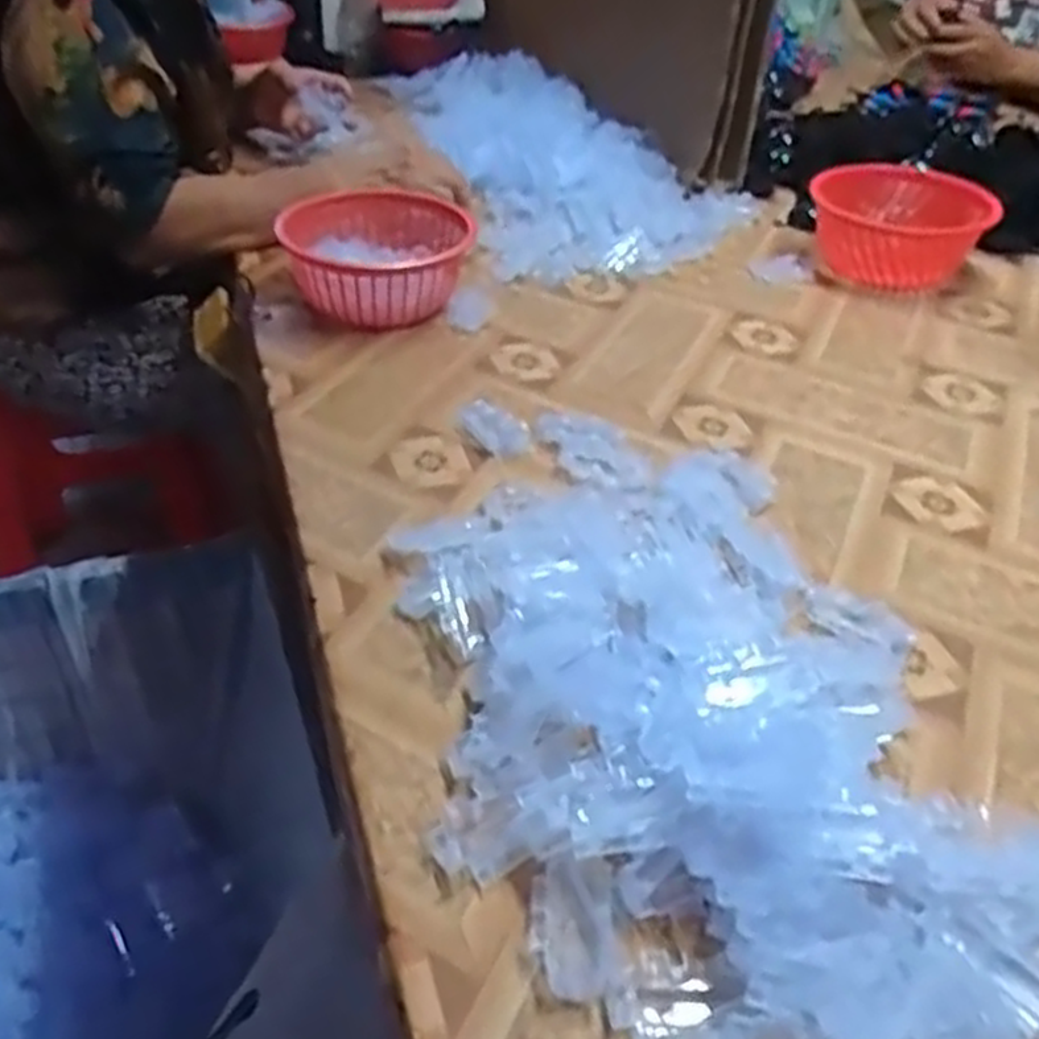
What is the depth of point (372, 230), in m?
0.917
